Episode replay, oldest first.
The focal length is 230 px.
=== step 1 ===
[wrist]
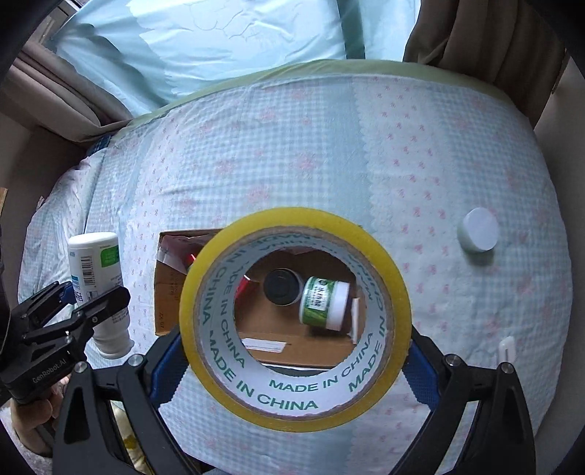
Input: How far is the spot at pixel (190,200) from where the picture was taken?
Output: 446 millimeters
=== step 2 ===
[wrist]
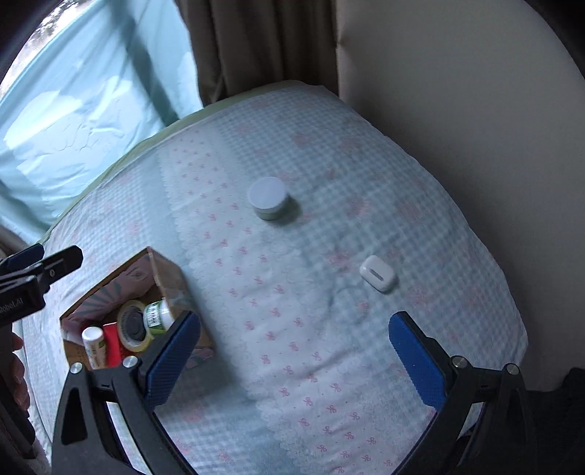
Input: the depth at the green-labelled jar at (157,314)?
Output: 284 millimeters
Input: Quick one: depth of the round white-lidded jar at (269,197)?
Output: 376 millimeters
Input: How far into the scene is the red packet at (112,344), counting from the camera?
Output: 293 millimeters
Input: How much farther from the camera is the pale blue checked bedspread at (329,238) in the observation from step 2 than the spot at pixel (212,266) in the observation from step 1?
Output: 293 millimeters
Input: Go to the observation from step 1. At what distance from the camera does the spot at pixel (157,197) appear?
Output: 482 millimeters
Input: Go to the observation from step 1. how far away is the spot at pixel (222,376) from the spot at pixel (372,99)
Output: 518 millimeters
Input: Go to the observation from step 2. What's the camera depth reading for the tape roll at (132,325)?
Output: 302 millimeters
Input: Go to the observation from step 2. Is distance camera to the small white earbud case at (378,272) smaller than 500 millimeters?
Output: yes
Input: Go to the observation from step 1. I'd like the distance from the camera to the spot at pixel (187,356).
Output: 87 millimeters
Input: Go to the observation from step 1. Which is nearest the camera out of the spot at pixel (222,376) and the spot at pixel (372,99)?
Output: the spot at pixel (222,376)
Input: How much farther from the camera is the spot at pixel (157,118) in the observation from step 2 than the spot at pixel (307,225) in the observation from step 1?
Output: 612 millimeters
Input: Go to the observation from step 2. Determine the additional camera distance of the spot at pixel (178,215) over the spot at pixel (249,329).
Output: 86 millimeters
